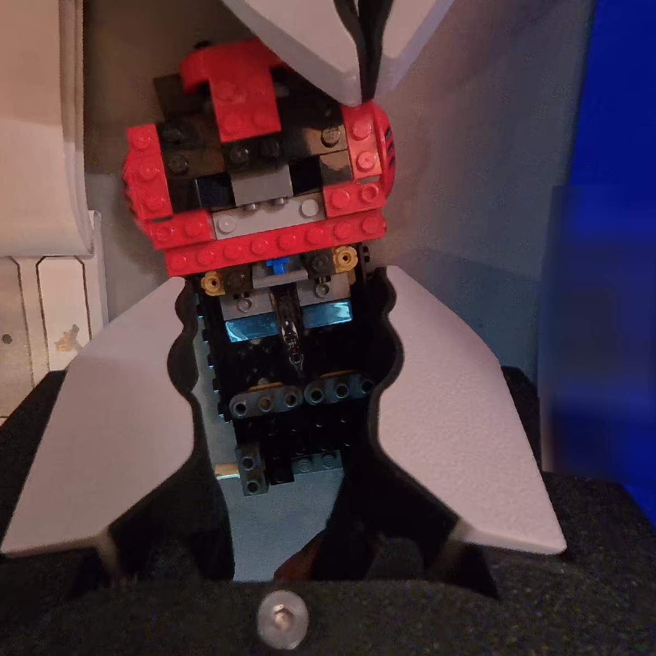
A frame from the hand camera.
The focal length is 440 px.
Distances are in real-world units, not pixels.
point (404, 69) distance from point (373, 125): 0.6 inches
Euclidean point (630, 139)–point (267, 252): 3.7 inches
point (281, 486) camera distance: 6.2 inches
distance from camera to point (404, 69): 4.0 inches
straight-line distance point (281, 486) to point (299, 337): 2.2 inches
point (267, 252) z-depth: 4.9 inches
